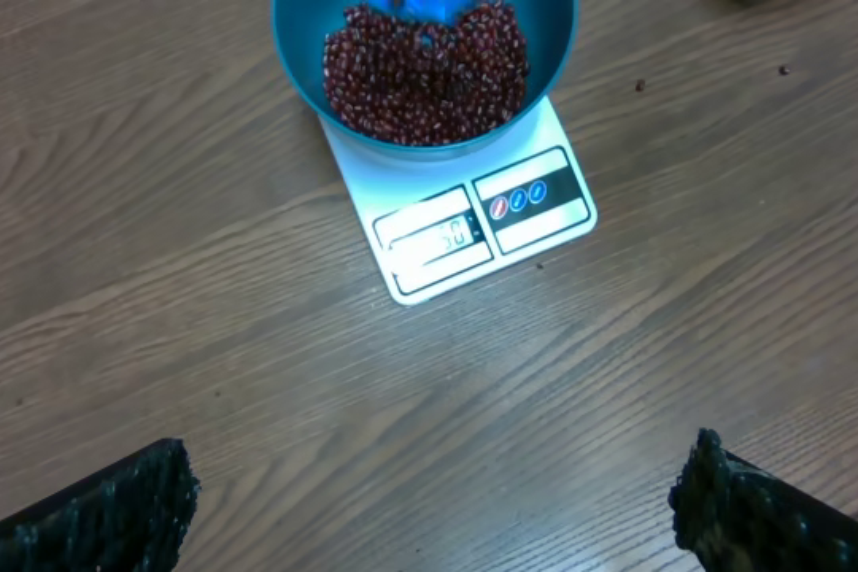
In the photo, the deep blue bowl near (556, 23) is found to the right of the gripper.
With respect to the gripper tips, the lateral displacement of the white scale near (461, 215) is 10 mm right.
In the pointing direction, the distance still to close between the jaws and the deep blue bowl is 272 mm.
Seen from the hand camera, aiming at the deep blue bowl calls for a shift up.
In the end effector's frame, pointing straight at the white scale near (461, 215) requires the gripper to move down.
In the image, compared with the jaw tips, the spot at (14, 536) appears lower.
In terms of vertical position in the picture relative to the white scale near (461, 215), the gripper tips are further down.
